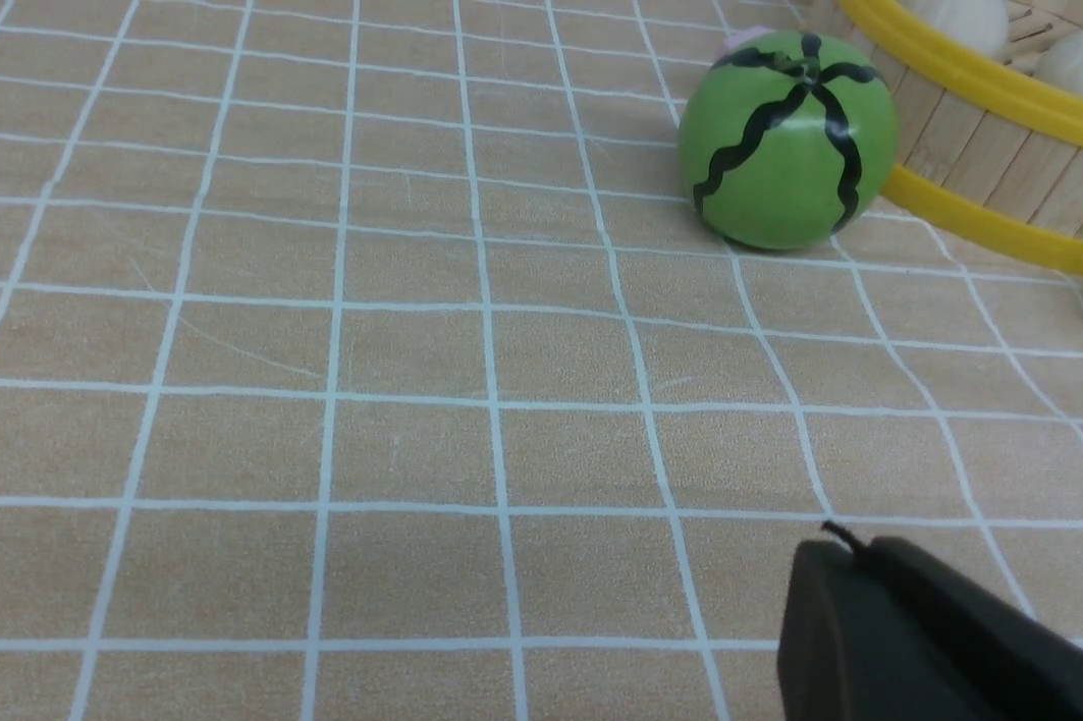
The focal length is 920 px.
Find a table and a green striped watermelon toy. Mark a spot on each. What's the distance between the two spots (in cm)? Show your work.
Table: pixel (352, 427), depth ≈ 25.9 cm
Green striped watermelon toy: pixel (788, 141), depth ≈ 30.1 cm
Offset in the image plane ≈ 16.4 cm
Depth offset = 30.1 - 25.9 = 4.2 cm
Straight-line distance = sqrt(offset in the image plane^2 + depth offset^2) = sqrt(16.4^2 + 4.2^2) = 16.9 cm
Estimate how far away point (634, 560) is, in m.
0.24
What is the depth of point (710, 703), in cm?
22.0
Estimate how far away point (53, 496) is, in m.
0.23
